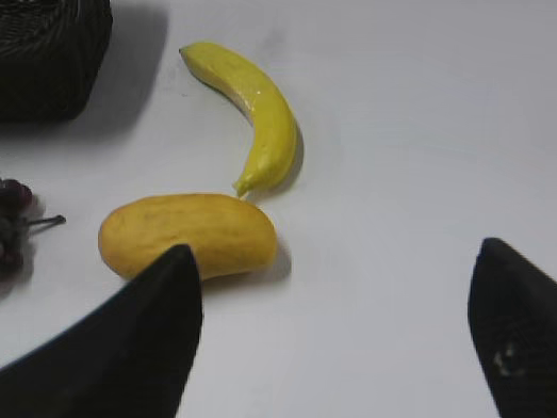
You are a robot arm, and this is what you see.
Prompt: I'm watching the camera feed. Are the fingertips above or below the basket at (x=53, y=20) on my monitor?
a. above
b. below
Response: b. below

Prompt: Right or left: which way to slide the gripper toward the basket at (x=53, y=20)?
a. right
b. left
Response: b. left

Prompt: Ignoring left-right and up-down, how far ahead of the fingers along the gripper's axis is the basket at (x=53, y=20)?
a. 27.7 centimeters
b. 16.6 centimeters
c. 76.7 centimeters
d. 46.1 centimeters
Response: a. 27.7 centimeters

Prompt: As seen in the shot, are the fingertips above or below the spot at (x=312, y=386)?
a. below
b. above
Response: b. above

